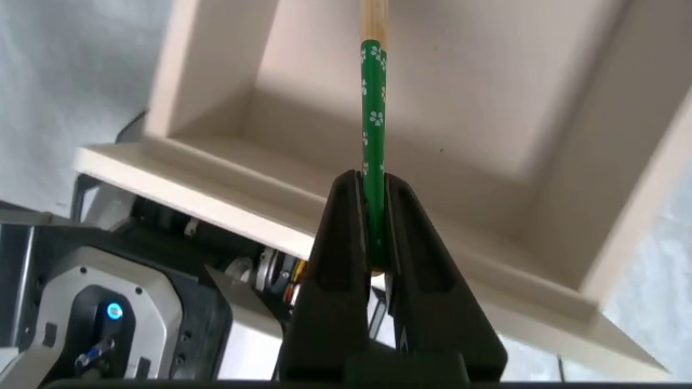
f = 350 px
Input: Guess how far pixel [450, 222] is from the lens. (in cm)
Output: Roughly 37.2 cm
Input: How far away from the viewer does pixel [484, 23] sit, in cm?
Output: Roughly 34.4 cm
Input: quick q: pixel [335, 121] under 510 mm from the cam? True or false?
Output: True
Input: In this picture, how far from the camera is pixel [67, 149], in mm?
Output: Roughly 890 mm
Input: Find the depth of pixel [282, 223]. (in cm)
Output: Roughly 23.4 cm
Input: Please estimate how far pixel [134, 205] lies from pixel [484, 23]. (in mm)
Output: Roughly 589 mm
